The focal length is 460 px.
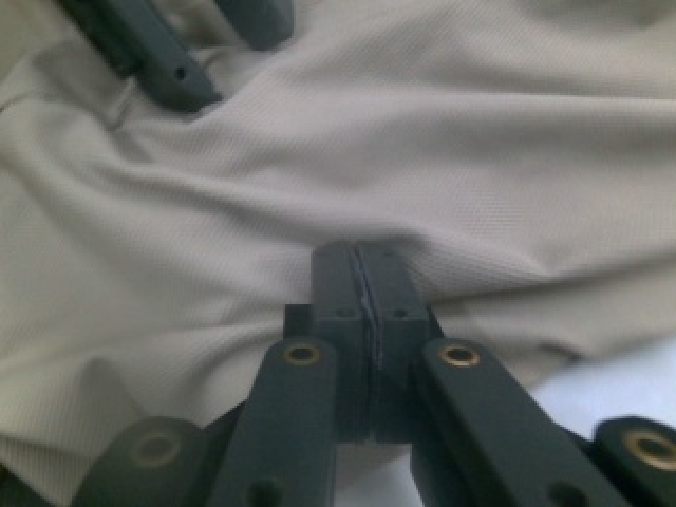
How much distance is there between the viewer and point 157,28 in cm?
9.9

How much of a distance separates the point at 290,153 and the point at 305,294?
3.4cm

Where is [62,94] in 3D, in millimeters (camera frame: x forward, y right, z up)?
(122, -77, 45)

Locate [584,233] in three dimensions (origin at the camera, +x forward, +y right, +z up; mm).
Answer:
(104, 54, 4)

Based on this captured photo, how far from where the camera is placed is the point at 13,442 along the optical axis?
0.091 m

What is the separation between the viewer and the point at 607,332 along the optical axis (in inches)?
4.08

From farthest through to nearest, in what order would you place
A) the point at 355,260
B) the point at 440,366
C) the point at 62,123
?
the point at 62,123, the point at 355,260, the point at 440,366

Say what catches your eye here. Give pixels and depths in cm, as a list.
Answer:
- trousers [497, 136]: 10.9 cm

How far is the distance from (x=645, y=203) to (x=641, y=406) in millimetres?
45

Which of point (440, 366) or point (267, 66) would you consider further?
point (267, 66)

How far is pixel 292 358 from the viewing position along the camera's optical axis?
2.66 inches

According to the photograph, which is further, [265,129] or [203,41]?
[203,41]

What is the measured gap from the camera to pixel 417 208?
4.08 inches

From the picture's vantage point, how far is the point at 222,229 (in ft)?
0.334

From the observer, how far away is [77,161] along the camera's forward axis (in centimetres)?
10.9

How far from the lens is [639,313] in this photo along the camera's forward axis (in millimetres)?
105

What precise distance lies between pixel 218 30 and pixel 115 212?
0.069 meters

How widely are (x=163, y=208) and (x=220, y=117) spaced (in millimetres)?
26
